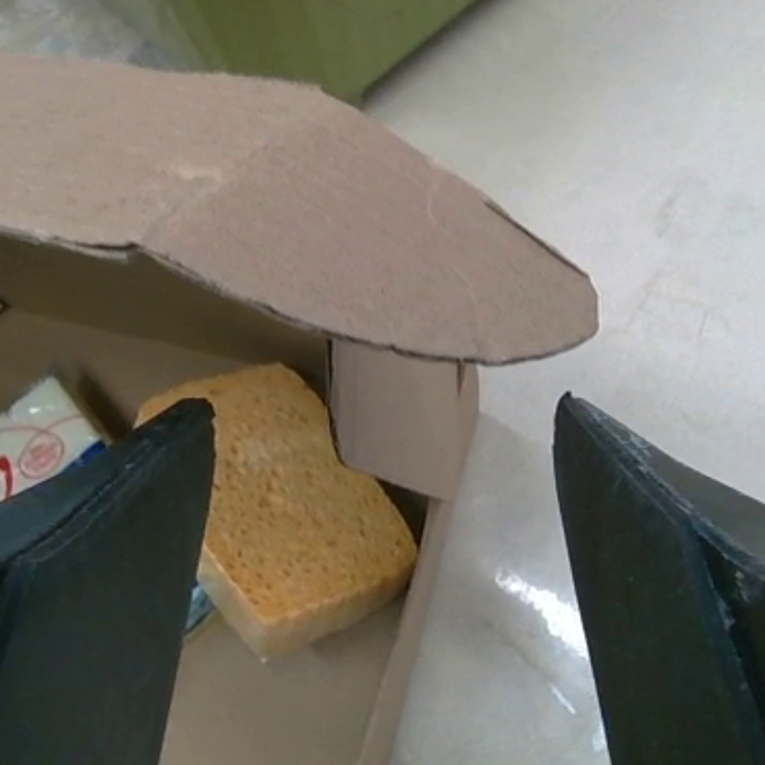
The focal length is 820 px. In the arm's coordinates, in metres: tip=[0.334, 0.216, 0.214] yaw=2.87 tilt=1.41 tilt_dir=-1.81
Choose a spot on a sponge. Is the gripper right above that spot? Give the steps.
Sponge: at (309, 544)
Spot straight below the gripper: (379, 415)
Error right in the image ≈ -0.052 m
Error up in the image ≈ 0.017 m, ignoring height (the point only appears below the landing spot because of the viewpoint)
Image right, in the arm's axes = (cos(yaw), sin(yaw)) = (cos(2.87), sin(2.87)) = (-0.963, 0.268)
Image up, in the arm's axes = (-sin(yaw), cos(yaw)) = (-0.268, -0.963)
Move = error right × image right + error up × image up = -0.052 × (-0.963, 0.268) + 0.017 × (-0.268, -0.963) = (0.046, -0.030) m
Target = tip + move = (0.334, 0.216) + (0.046, -0.030) = (0.380, 0.186) m
Length of the move = √(0.046² + (-0.030)²) = 0.055 m
Lined up (within 0.02 m)? 0.055 ≥ 0.02, so no
